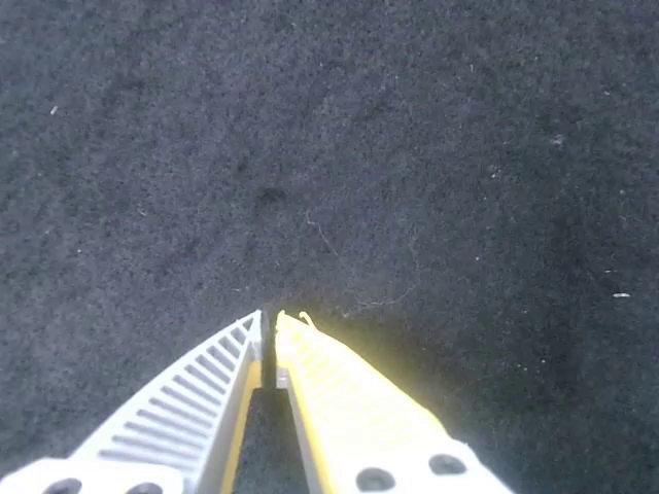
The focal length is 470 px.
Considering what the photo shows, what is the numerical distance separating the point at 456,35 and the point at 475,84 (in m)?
0.017

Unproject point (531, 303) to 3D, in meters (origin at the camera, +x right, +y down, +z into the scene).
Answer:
(0.065, 0.019, 0.143)

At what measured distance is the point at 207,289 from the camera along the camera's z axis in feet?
0.481

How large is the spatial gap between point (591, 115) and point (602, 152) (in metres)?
0.012

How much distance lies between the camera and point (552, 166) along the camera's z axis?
14.7 centimetres

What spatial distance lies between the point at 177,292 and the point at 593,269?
12.9 centimetres

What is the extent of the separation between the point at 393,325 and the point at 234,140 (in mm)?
77

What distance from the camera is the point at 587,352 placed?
0.466 ft

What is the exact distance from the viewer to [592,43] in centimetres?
15.1

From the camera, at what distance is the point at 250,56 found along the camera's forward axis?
0.501 feet

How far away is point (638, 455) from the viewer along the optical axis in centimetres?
14.0

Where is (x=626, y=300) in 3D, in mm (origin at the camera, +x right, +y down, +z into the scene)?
(94, 18, 143)

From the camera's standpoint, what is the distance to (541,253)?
0.144 metres

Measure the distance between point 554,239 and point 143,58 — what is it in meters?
0.143

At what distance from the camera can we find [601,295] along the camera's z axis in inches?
5.65

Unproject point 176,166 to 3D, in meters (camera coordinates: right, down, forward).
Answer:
(-0.045, -0.024, 0.151)

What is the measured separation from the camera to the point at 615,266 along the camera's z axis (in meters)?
0.144

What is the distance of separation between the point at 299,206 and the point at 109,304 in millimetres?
67
